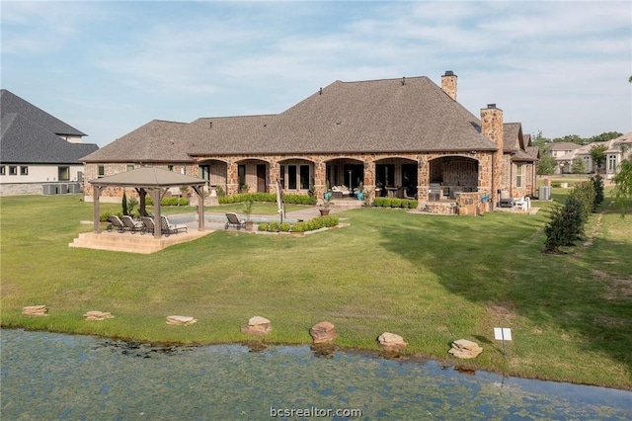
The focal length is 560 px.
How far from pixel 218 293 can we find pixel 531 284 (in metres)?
8.93

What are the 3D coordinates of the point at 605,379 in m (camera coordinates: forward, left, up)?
(10.58, -5.46, -3.19)

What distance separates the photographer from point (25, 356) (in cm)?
1270

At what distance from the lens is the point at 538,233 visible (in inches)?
974

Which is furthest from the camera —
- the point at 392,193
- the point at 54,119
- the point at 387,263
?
the point at 54,119

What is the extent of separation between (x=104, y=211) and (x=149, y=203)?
3.81 meters

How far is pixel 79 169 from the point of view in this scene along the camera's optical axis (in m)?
57.3

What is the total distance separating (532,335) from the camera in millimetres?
12500

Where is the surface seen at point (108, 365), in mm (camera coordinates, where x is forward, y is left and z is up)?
(12000, 4440, -3301)

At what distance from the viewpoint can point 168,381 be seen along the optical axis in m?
11.0

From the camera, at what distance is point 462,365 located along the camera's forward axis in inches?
456

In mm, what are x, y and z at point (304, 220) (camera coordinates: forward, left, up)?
(27172, 549, -501)

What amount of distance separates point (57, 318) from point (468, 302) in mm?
10881

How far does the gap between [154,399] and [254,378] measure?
6.28 feet

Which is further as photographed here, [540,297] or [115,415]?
[540,297]

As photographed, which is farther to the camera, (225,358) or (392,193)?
(392,193)

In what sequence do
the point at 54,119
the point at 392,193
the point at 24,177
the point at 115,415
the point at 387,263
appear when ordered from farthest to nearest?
1. the point at 54,119
2. the point at 24,177
3. the point at 392,193
4. the point at 387,263
5. the point at 115,415

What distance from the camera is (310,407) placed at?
9.89m

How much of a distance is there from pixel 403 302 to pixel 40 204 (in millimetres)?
33026

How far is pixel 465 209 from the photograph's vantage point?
1220 inches

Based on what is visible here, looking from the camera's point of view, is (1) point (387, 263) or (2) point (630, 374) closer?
(2) point (630, 374)

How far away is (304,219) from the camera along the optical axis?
28.0 meters

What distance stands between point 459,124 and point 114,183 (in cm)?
2253
